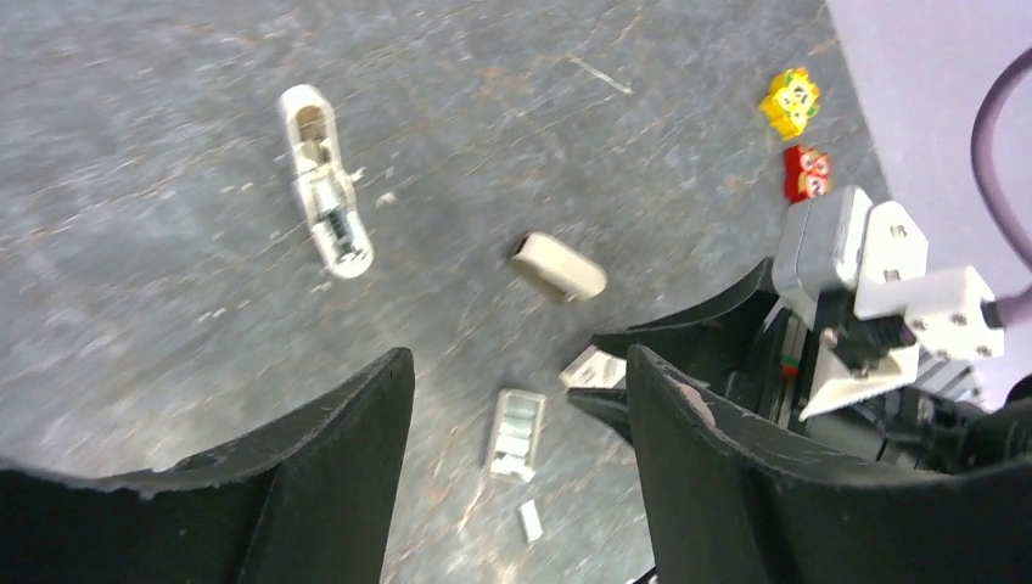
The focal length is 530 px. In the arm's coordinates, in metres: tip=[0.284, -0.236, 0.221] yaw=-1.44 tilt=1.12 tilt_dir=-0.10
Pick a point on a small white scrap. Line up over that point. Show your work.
Small white scrap: pixel (528, 511)
Where the gripper would land: (380, 378)
Offset right in the image ≈ 0.107 m
Offset up in the image ≈ -0.092 m
Image right, in the arm's axes = (cos(yaw), sin(yaw)) = (cos(-1.44), sin(-1.44)) = (0.130, -0.991)
Image up, in the arm's axes = (-sin(yaw), cos(yaw)) = (0.991, 0.130)
Move = offset right · image right + offset up · image up = 0.107 · (0.130, -0.991) + (-0.092) · (0.991, 0.130) = (-0.077, -0.118) m
New position = tip + move = (0.284, -0.236) + (-0.077, -0.118) = (0.207, -0.354) m
Distance to move = √((-0.077)² + (-0.118)²) = 0.141 m
Lined up to begin with (within 0.02 m)? 0.141 ≥ 0.02, so no
